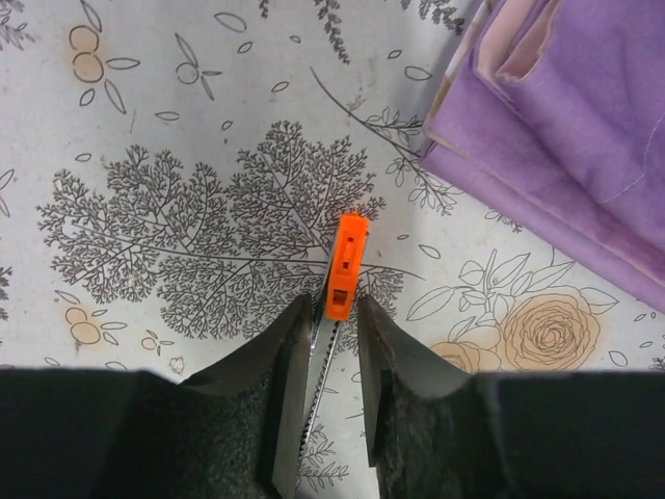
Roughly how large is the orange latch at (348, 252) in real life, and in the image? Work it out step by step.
True size ≈ 3.9 cm
Opposite edges: (334, 319), (356, 214)
Apparent size = √((356 − 334)² + (319 − 214)²) = 107 px
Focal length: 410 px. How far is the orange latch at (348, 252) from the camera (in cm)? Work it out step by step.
Distance = focal length × true size ÷ apparent size = 410 × 3.9 ÷ 107 = 14.9 cm
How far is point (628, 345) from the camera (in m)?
0.157
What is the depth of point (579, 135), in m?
0.106
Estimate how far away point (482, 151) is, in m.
0.120
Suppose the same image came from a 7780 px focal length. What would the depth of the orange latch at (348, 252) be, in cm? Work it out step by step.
Distance = focal length × true size ÷ apparent size = 7780 × 3.9 ÷ 107 = 283.6 cm
